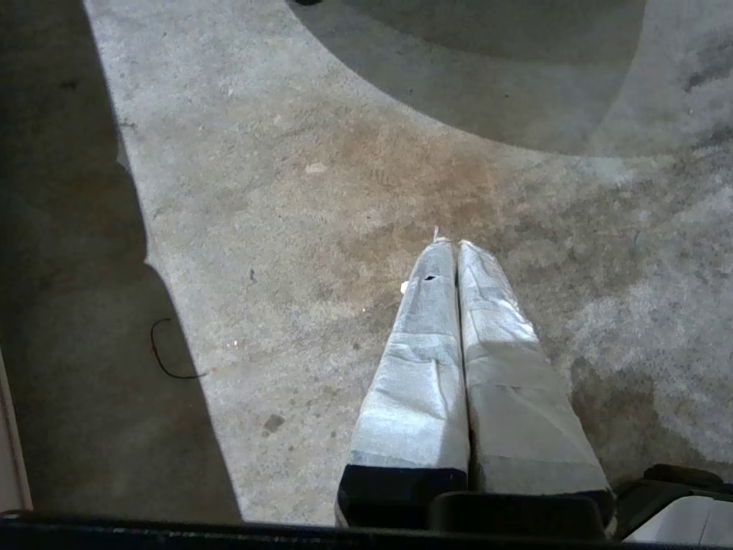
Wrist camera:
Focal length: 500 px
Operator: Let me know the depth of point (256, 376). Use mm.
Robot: roughly 635 mm
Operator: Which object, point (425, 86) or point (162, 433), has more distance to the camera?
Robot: point (425, 86)
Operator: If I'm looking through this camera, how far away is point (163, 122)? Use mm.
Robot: roughly 723 mm
